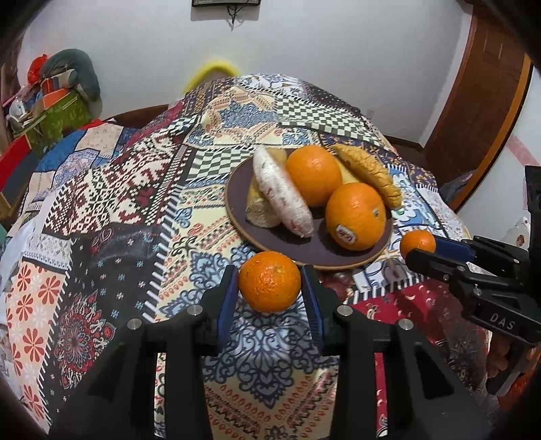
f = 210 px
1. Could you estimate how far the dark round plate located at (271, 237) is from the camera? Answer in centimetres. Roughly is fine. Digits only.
19
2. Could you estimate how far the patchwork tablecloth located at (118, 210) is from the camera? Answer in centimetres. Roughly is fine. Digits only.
17
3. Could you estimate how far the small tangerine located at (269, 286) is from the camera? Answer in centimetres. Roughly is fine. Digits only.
10
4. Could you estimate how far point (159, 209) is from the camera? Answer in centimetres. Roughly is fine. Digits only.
19
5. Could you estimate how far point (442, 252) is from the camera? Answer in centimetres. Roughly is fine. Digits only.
14
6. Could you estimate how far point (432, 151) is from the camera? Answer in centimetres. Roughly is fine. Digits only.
158
